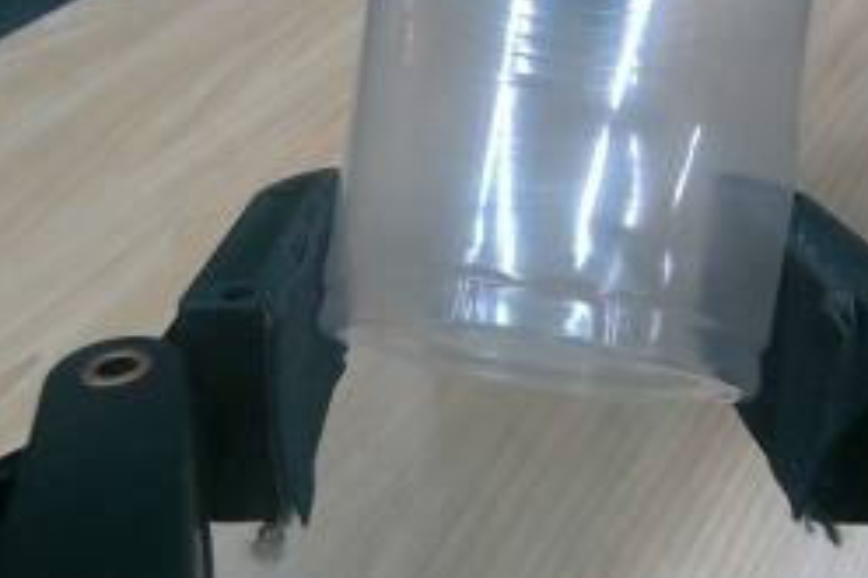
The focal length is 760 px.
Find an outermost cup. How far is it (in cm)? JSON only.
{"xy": [572, 180], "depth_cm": 7.7}
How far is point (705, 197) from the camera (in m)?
0.079
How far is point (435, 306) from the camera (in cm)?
7.6
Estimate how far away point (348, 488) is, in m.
0.240
